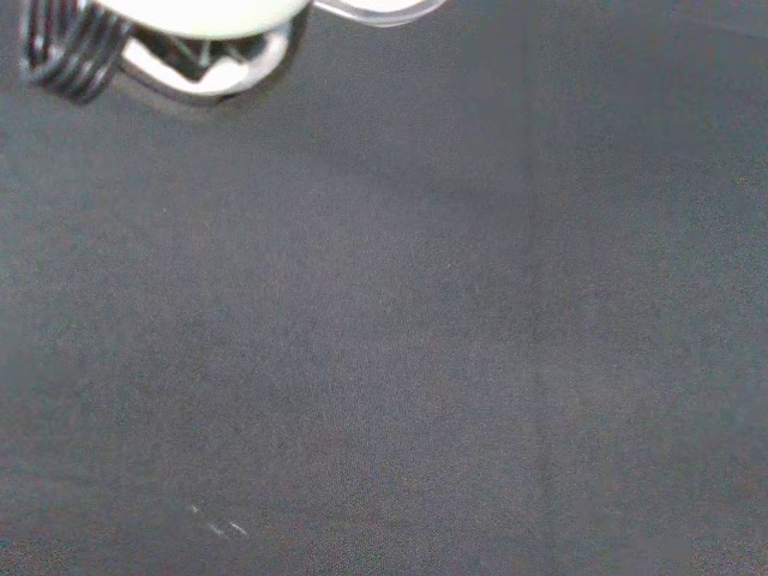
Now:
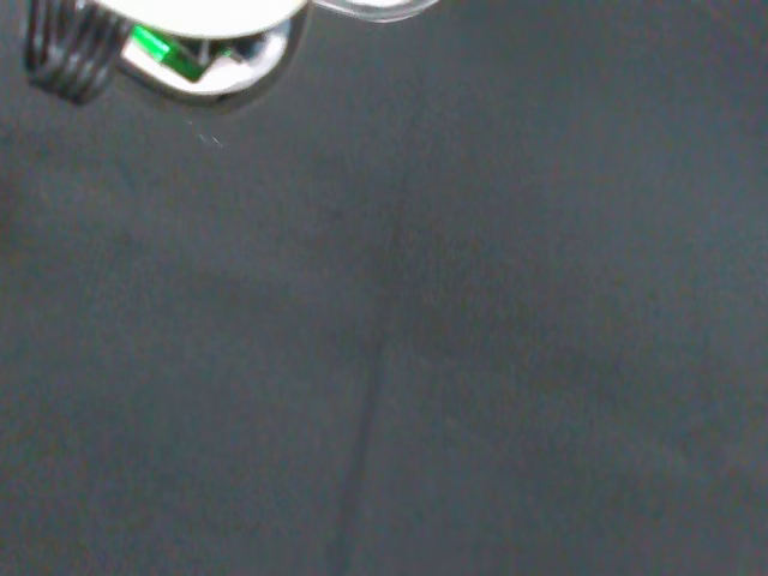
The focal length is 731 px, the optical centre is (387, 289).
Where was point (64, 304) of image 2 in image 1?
out of view
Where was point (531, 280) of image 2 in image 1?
out of view
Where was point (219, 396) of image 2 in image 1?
out of view
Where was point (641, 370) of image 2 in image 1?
out of view
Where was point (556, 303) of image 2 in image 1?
out of view
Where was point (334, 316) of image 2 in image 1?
out of view
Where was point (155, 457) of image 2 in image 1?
out of view
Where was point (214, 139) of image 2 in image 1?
[234, 540]
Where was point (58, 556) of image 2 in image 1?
out of view
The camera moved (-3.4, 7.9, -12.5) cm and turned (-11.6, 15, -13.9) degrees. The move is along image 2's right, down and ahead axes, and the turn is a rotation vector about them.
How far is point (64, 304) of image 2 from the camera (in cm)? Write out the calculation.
In image 1: out of view, so can't triangulate
Depth: about 27.0 cm
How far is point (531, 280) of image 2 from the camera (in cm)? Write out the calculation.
In image 1: out of view, so can't triangulate
Depth: about 39.9 cm
